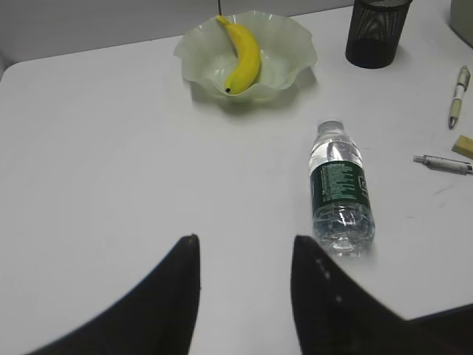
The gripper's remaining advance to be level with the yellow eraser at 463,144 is 33.0 cm.
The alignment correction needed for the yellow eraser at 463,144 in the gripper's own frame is 27.3 cm to the right and 6.3 cm down.
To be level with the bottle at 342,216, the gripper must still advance 21.0 cm.
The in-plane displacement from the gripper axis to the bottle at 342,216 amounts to 9.7 cm to the right and 9.6 cm down.
